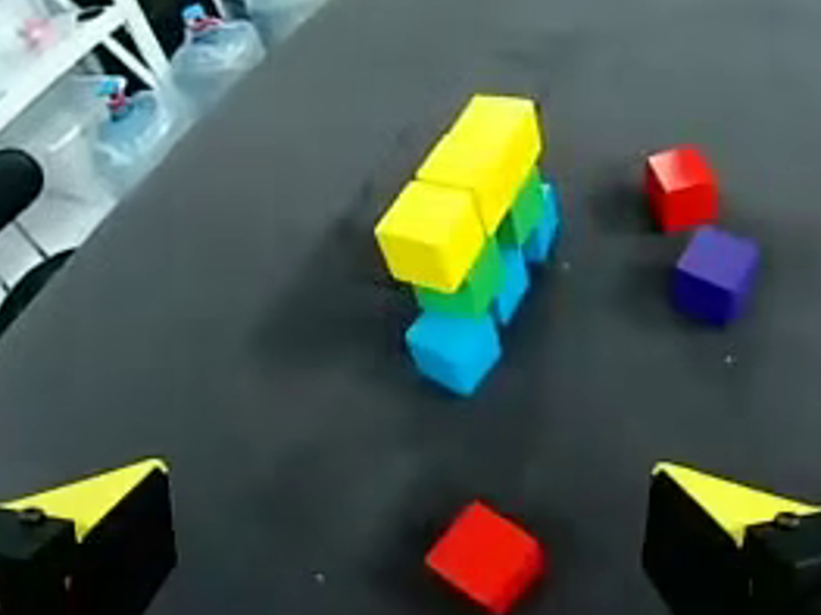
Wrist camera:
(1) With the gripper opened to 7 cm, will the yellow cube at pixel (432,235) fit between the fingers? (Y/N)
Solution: Y
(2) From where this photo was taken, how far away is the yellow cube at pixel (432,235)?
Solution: 25.3 cm
